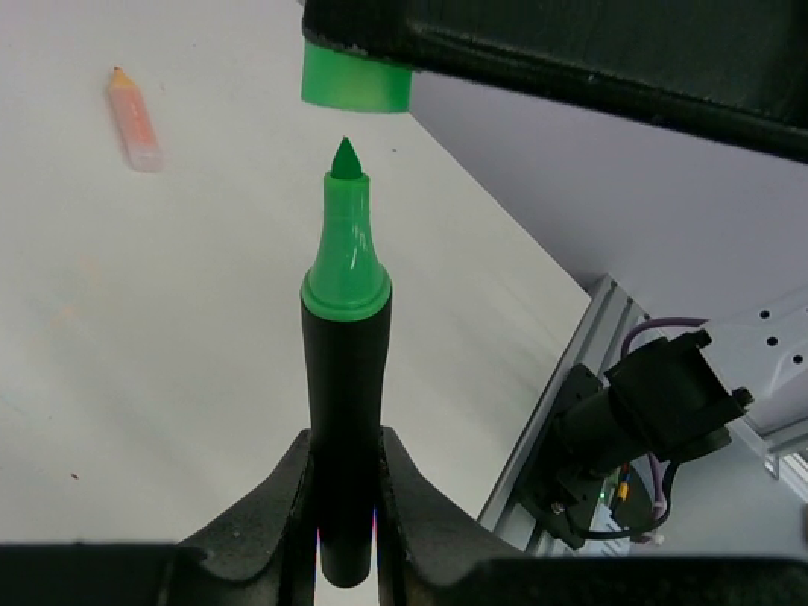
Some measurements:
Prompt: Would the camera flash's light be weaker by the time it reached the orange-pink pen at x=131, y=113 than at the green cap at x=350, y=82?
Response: yes

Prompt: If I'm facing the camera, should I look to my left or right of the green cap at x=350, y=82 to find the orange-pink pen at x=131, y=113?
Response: right

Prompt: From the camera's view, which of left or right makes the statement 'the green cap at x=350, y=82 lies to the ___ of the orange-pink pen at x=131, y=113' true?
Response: right

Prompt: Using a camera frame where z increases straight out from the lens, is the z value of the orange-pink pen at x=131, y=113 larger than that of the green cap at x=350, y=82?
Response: yes

